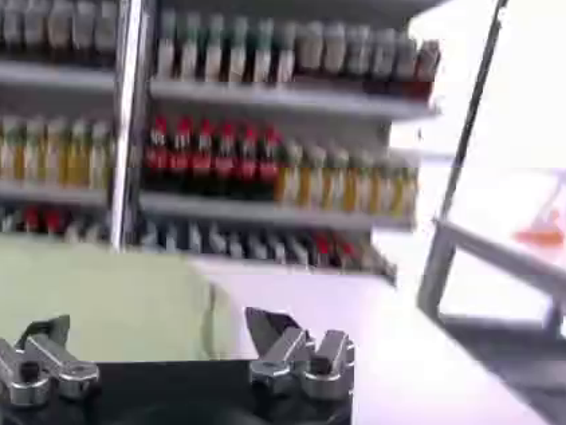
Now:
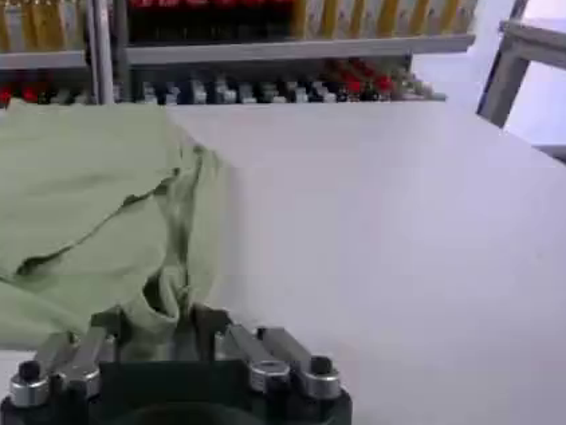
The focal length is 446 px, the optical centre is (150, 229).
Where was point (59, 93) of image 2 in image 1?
[75, 222]
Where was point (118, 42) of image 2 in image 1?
[133, 189]
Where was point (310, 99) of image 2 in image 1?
[287, 256]
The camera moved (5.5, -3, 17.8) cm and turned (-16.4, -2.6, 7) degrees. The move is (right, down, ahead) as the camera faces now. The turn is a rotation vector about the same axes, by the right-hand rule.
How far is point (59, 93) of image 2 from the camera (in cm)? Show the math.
Match in image 1: (75, 222)
Lens distortion: small
Without the rotation = (75, 222) rotated by (16.4, 2.6, -7) degrees = (85, 99)
Parallax in x = 85 - 59 = 26 px
Pixels from centre = 85 - 150 = -65 px
Depth = (focal length * move right - pixels from centre * move ahead) / parallax = (446 * 5.5 - (-65) * 17.8) / 26 = (2453 - (-1157)) / 26 = 3610 / 26 = 138.8 cm
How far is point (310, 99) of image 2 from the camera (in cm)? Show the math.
Match in image 1: (287, 256)
Lens distortion: small
Without the rotation = (287, 256) rotated by (16.4, 2.6, -7) degrees = (308, 107)
Parallax in y = 107 - 99 = 8 px, too small to triangulate
Depth ~ 126.3 cm
